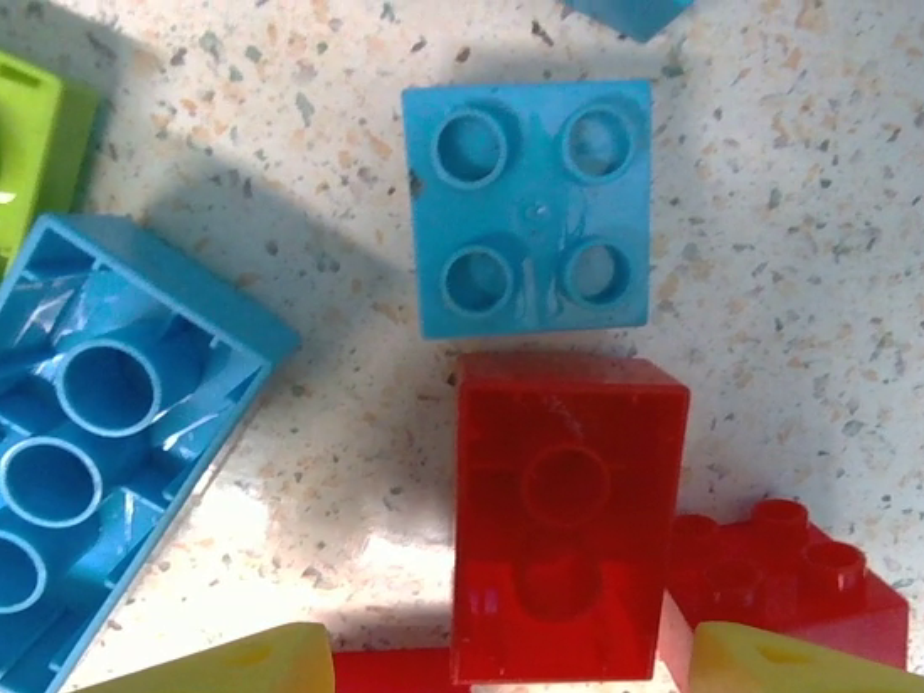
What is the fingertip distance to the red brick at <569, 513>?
22 mm.
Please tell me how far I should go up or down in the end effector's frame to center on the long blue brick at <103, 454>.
Up: 27 mm.
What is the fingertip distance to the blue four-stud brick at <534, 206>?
62 mm.
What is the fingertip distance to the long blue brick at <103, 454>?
63 mm.
